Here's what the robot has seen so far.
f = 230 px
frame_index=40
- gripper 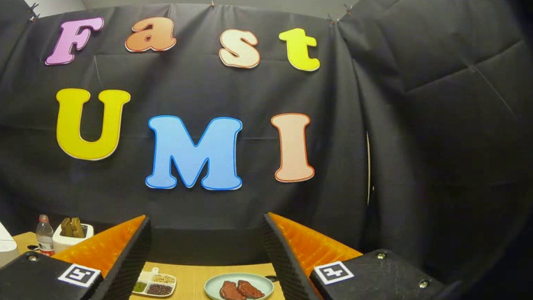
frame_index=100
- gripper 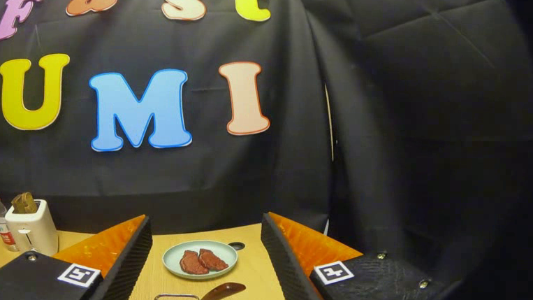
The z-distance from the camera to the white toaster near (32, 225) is 31 centimeters.
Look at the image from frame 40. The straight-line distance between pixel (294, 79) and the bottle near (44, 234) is 122 centimeters.
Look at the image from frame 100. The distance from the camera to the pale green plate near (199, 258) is 53 centimeters.
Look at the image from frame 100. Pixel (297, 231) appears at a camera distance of 13 centimeters.
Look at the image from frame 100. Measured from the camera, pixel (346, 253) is 10 centimeters away.
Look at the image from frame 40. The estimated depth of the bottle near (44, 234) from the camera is 37 centimeters.
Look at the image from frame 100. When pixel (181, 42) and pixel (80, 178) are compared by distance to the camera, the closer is pixel (80, 178).
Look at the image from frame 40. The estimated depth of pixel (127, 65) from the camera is 76 centimeters.
